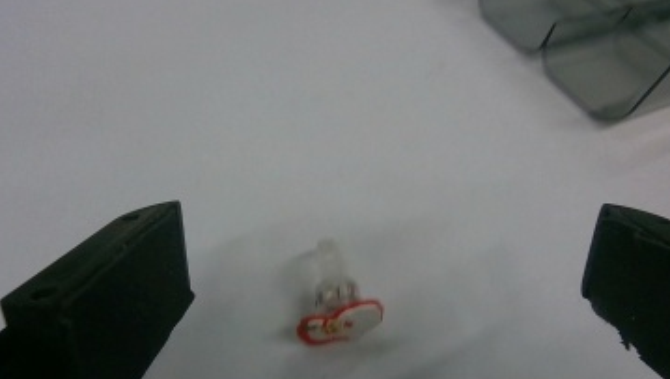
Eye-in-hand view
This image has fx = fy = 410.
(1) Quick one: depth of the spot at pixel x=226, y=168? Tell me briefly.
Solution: 16.9 cm, roughly.
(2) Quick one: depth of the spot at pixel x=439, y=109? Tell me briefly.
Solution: 20.2 cm, roughly.
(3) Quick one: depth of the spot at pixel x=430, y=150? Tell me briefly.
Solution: 18.4 cm, roughly.
